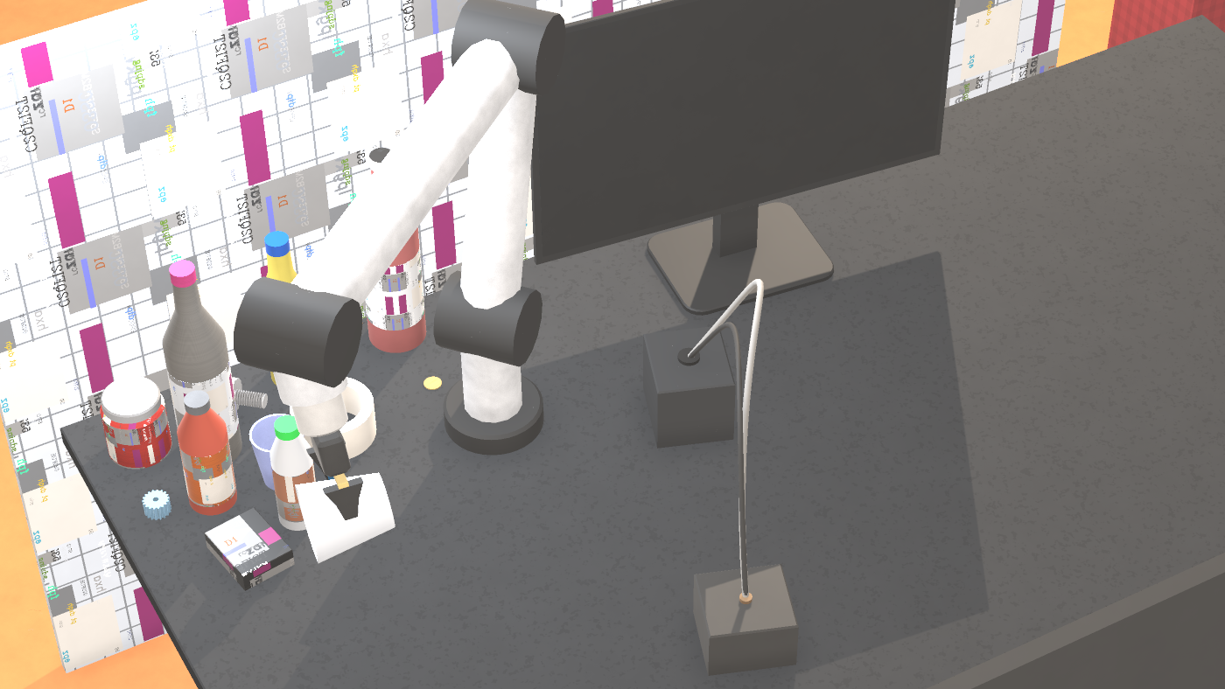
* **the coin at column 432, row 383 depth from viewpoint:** 3.25 meters.
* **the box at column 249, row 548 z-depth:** 3.01 meters.
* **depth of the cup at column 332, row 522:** 2.71 meters.
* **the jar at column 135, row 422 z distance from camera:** 3.09 meters.
